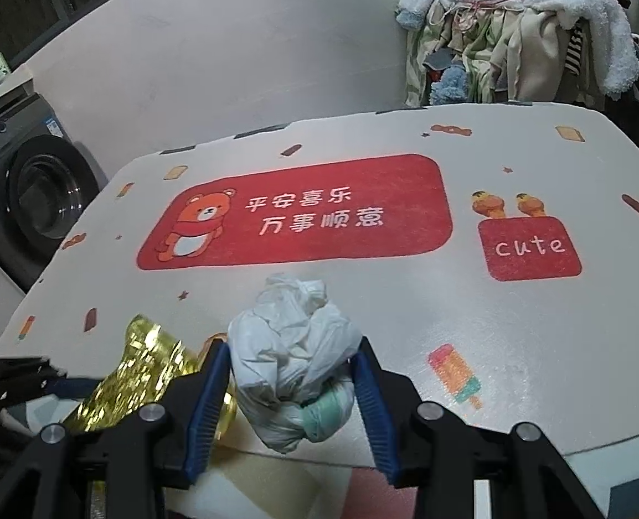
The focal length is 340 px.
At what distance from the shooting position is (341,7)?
36.42 inches

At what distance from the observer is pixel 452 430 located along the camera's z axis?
0.227ft

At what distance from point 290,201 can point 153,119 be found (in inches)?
41.01

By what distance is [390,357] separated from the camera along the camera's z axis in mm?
234

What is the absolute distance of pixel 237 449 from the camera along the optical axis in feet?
0.682

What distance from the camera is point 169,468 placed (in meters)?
0.059

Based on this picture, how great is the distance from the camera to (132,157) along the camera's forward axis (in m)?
1.204

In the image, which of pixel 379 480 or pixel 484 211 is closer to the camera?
pixel 379 480

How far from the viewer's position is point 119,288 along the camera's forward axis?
14.46 inches

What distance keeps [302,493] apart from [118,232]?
1.501ft

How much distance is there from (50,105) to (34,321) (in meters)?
1.140

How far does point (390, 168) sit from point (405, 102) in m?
0.893

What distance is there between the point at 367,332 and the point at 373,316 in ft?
0.051

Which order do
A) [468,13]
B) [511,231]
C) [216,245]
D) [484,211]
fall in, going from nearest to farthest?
[511,231], [484,211], [216,245], [468,13]

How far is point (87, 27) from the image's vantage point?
79.6cm

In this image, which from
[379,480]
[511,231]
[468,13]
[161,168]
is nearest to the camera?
[379,480]

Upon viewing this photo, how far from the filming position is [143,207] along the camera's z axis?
500 mm

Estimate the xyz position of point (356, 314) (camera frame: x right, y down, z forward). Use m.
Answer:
(0.029, 0.043, 0.267)

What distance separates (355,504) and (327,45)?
1236 mm

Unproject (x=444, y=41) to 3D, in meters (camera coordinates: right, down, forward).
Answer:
(0.392, -0.651, 0.824)

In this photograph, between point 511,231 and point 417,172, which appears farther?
point 417,172

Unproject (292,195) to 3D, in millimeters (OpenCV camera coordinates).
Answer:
(-33, -78, 409)

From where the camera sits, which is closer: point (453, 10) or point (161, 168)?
point (161, 168)
